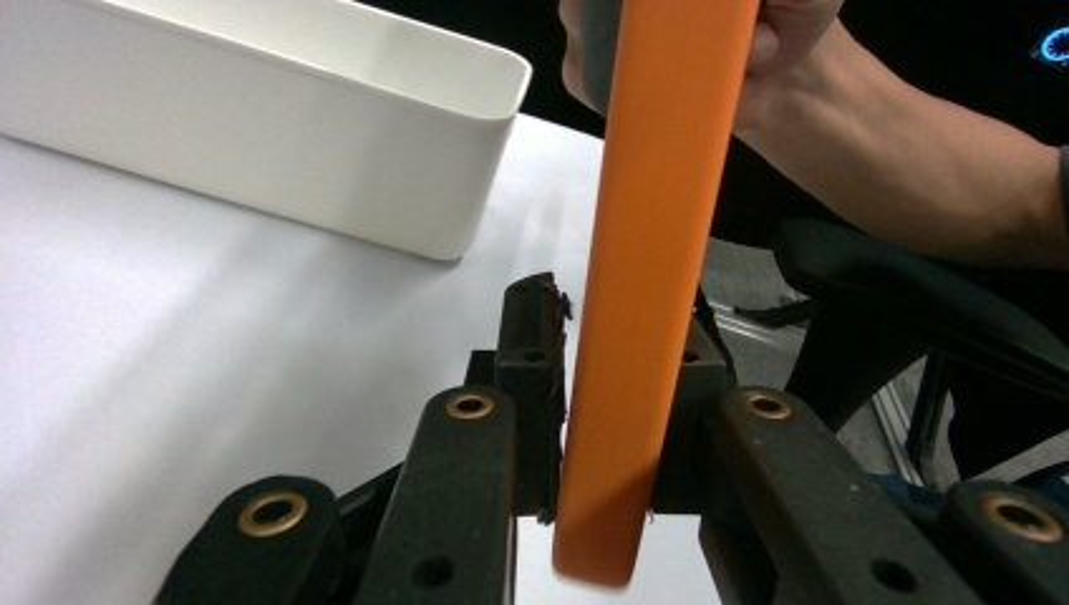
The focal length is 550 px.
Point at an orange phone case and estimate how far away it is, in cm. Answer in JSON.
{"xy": [684, 36], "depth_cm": 5.5}
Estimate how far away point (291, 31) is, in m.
0.323
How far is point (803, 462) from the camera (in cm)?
6.2
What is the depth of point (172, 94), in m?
0.257
